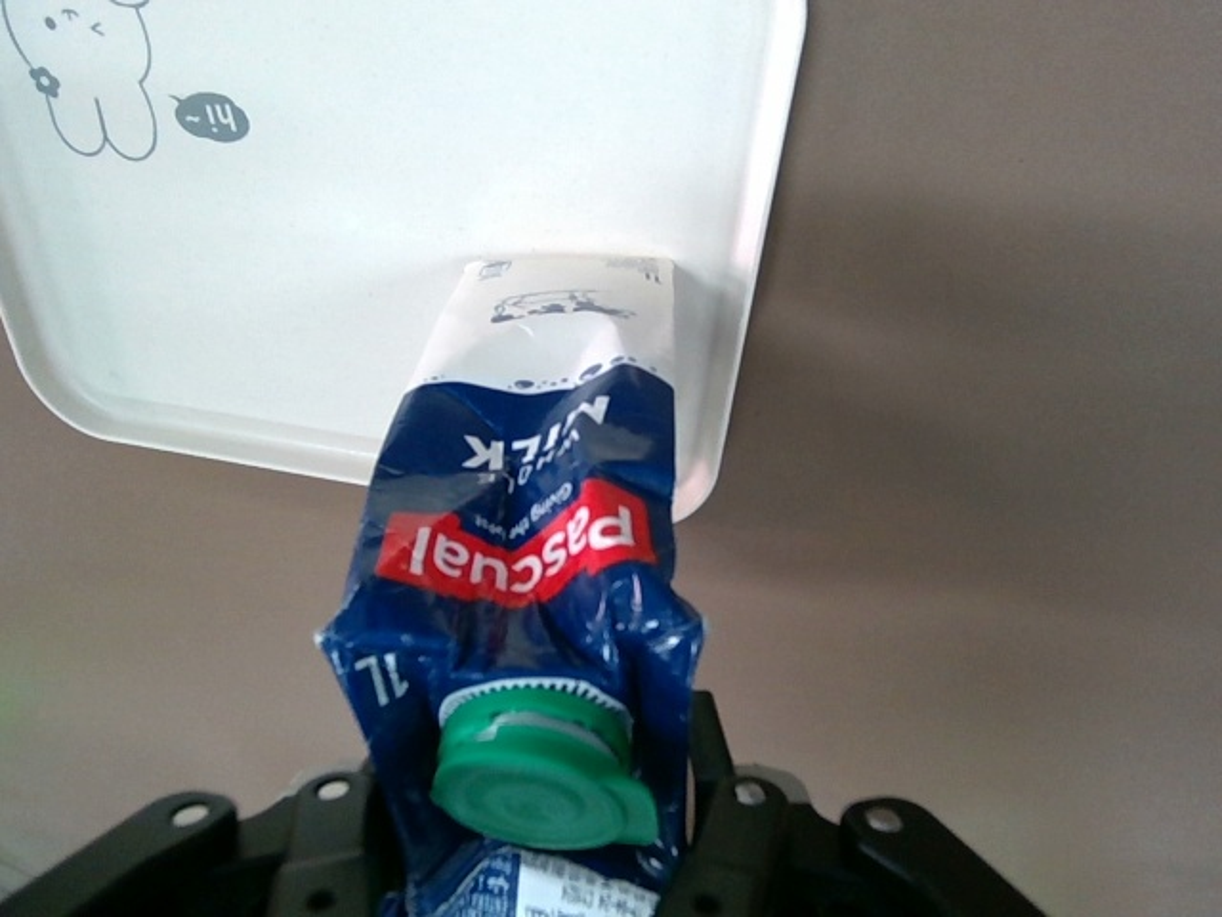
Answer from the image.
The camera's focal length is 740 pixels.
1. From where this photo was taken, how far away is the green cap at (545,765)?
Approximately 10.3 centimeters.
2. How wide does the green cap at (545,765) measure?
Looks like 2.9 centimeters.
